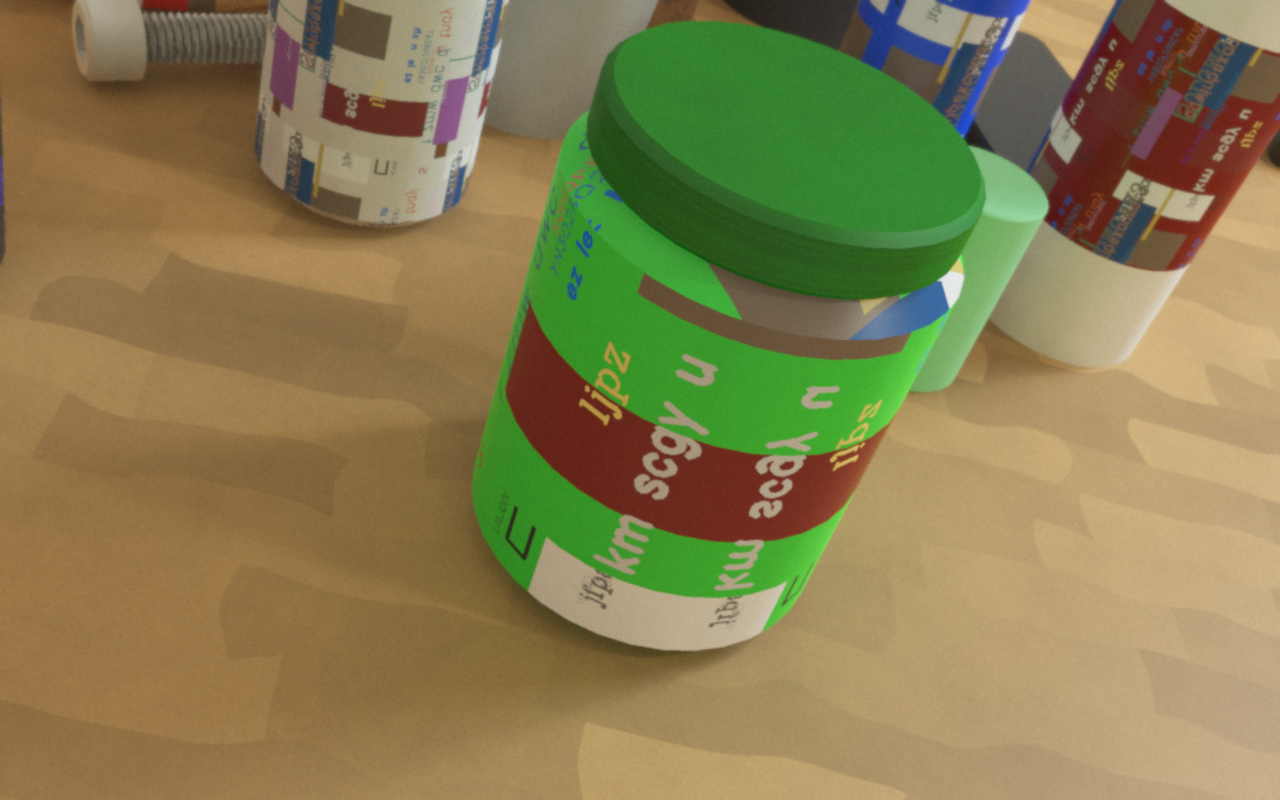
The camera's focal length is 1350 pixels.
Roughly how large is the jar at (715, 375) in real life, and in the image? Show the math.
True size ≈ 13.4 cm
Edge pixels: (640, 645), (810, 41)
Apparent size = √((810 - 640)² + (645 - 41)²) = 627 px
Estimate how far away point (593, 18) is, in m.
0.424
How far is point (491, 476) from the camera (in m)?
0.299
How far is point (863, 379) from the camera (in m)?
0.251
